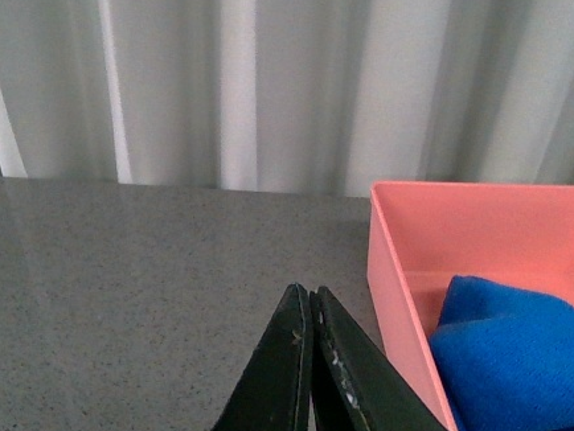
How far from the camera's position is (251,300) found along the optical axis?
0.510 metres

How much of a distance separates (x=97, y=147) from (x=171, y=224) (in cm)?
18.3

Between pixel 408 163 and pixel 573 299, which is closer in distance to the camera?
pixel 573 299

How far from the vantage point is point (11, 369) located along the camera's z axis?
42.8 centimetres

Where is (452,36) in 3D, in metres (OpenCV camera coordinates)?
(0.180, -0.196, 0.573)

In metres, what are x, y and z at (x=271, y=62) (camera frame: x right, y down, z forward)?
(-0.017, -0.172, 0.584)

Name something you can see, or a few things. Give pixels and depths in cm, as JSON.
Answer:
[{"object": "blue towel", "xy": [548, 389], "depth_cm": 32.1}, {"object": "pink bin", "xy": [516, 242], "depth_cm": 55.1}]

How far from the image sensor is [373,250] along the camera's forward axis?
498mm

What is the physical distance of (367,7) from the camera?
57.0cm

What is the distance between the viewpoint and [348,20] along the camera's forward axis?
594 mm

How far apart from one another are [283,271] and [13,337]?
26.0 cm

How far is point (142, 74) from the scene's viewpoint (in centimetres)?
59.9

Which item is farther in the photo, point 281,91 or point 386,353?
point 281,91

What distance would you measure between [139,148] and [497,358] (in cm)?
47.7

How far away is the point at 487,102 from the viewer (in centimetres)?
64.8

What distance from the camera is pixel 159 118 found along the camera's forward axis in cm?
64.2

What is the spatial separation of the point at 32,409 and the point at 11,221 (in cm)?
27.8
